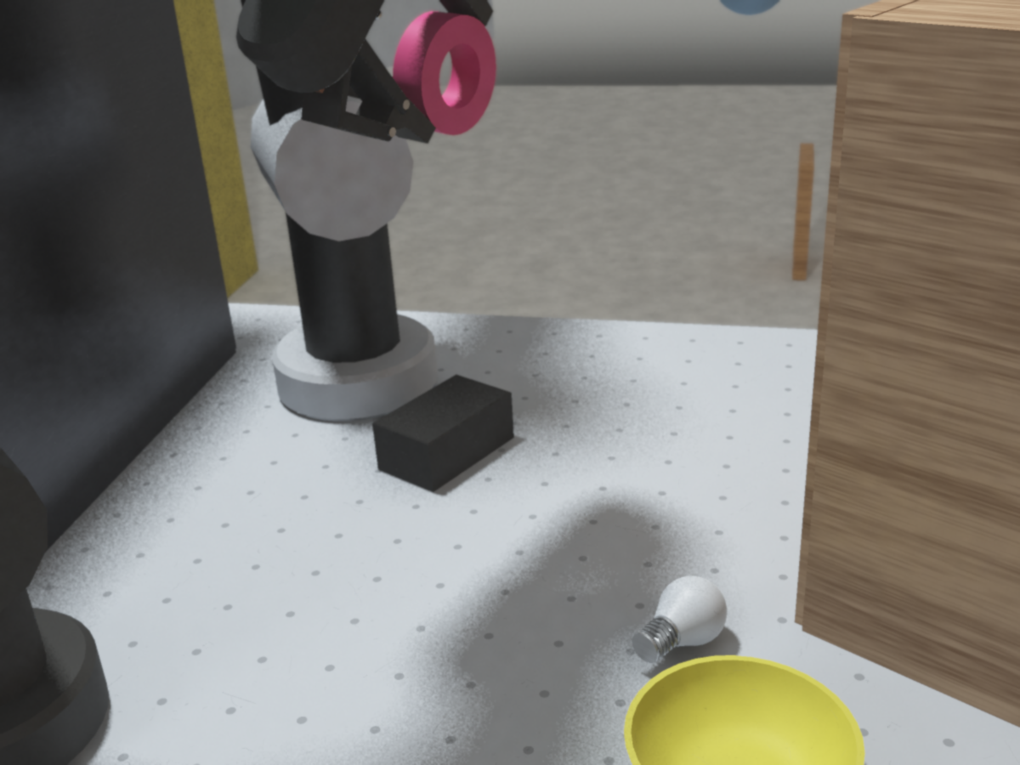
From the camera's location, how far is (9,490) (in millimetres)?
454

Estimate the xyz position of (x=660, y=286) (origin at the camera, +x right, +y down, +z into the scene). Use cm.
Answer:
(38.6, -24.4, 289.2)

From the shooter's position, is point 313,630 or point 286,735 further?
point 313,630

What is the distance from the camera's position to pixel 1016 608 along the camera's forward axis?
1.575 ft

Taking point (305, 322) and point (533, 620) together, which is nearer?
point (533, 620)

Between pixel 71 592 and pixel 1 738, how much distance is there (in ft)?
0.496

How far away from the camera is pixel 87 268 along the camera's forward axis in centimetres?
69.1

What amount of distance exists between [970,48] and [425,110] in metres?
0.255

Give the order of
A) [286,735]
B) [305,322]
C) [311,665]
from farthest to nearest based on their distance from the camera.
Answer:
[305,322] > [311,665] > [286,735]

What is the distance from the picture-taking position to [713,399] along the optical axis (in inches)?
30.94

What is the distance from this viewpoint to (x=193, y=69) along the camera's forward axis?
2.730 m

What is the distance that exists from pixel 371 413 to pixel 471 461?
0.098m

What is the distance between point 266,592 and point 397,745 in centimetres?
14.3

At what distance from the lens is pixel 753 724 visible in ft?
1.648

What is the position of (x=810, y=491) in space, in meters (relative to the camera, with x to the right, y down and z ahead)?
(0.142, 0.052, 0.534)

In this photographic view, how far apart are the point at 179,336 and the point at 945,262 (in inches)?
21.43

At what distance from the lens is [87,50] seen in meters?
0.679

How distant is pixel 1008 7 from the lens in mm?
433

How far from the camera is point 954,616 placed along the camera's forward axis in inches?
19.79

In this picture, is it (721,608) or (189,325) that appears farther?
(189,325)

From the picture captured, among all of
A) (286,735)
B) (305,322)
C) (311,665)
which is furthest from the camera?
(305,322)

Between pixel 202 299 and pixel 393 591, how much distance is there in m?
0.328

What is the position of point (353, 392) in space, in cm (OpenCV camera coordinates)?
(-10.7, 0.7, 77.1)
